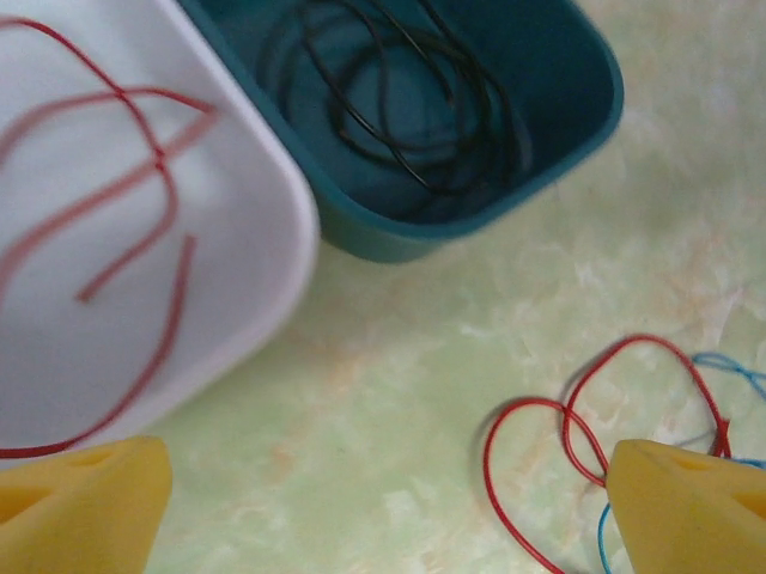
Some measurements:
where's the teal bin @ (479, 220) from the tool tip, lateral vertical and depth
=> 3.3 centimeters right / 0.8 centimeters up / 9.9 centimeters forward
Quick one: is the white bin @ (253, 239) leftward of the tool tip? Write 1 for yes and 0 for no.
=> 1
Robot self-check: advance 5.4 centimeters in gripper direction; still short of the white bin @ (253, 239)? Write 1 for yes and 0 for no.
=> 1
